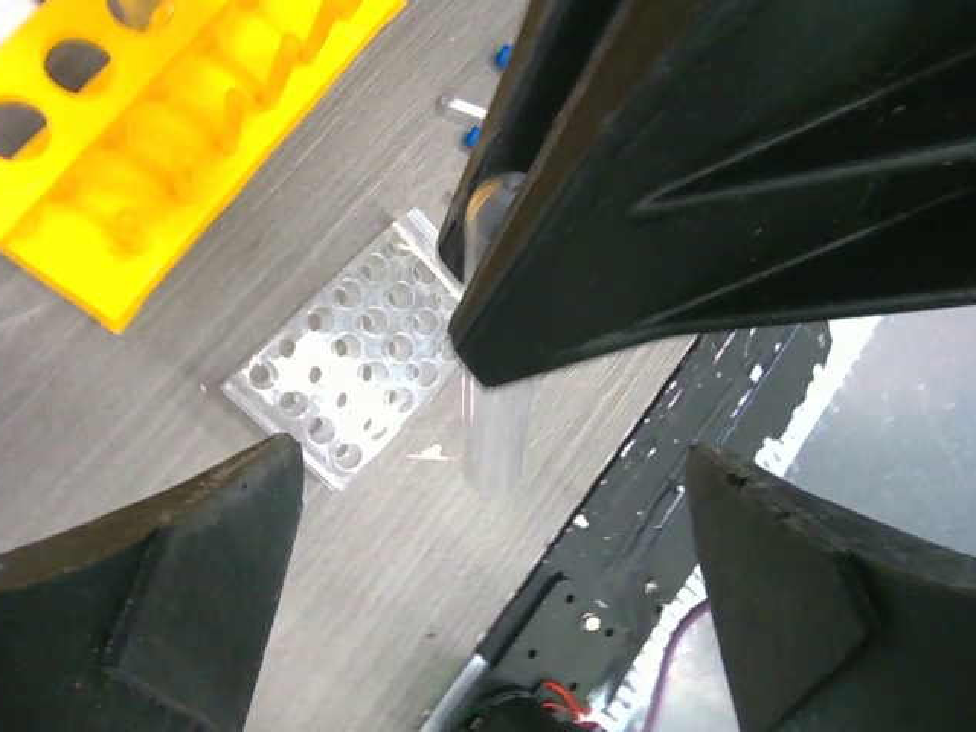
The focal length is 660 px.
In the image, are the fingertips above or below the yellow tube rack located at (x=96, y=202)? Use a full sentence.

The fingertips appear below the yellow tube rack located at (x=96, y=202) in the image.

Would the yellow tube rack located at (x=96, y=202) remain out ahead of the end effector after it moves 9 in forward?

Nope.

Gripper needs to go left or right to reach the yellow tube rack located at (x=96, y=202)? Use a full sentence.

To line up with the yellow tube rack located at (x=96, y=202), the gripper must shift left.

